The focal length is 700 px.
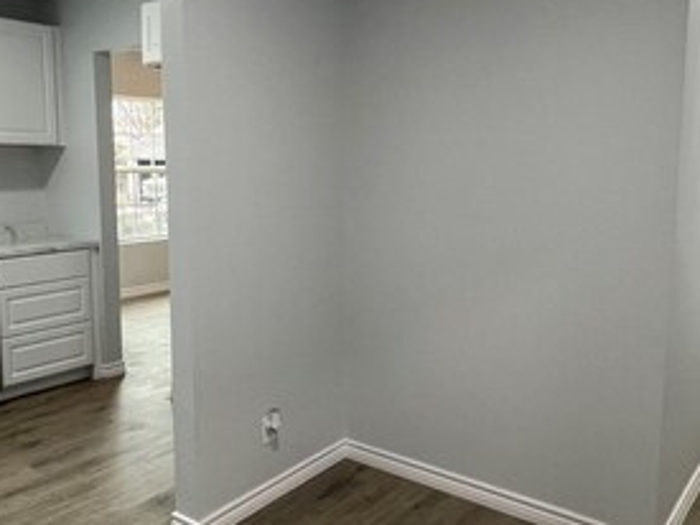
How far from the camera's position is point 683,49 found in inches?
91.8

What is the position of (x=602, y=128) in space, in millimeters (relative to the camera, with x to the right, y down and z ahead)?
(886, -478, 2531)

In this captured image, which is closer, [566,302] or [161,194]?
[566,302]

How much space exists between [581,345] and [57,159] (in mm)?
3690

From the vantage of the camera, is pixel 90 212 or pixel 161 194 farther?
pixel 161 194

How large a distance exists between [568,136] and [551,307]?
647 millimetres

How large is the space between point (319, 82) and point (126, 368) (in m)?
2.77

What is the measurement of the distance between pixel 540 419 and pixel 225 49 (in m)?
1.87

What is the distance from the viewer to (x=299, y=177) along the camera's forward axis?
117 inches

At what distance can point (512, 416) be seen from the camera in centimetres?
290

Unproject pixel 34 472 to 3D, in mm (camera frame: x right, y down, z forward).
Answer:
(-1479, 976, 3214)

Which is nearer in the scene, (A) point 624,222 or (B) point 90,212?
(A) point 624,222

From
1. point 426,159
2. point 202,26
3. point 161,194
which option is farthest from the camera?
point 161,194

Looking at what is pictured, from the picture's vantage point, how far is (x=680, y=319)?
2624 millimetres

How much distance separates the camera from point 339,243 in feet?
10.7

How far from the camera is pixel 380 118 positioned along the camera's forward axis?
307cm

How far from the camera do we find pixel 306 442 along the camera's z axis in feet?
10.5

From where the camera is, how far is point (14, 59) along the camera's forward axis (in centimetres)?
424

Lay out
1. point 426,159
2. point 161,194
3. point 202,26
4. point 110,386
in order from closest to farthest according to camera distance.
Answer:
point 202,26
point 426,159
point 110,386
point 161,194

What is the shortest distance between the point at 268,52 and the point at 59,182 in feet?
8.59

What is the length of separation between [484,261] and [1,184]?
3426mm

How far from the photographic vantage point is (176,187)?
2.51 metres

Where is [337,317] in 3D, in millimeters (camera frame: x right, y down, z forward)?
(-69, 253, 3303)
